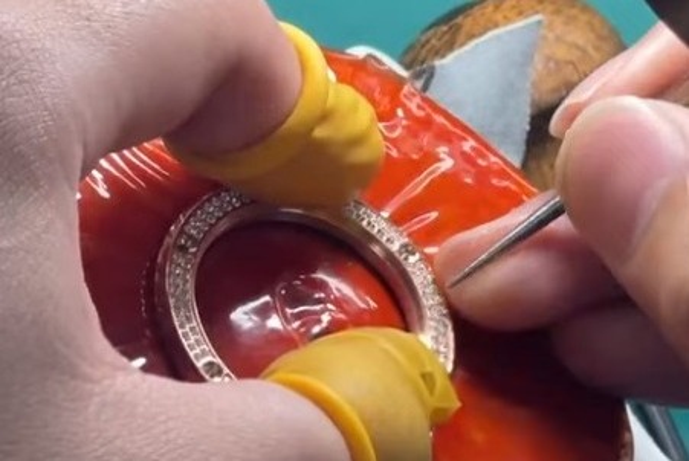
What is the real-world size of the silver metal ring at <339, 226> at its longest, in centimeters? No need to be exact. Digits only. 4
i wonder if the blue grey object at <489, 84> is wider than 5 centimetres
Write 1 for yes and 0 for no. 0
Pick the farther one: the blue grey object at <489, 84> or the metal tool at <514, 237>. blue grey object
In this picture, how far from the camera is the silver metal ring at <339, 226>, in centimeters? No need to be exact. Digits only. 27
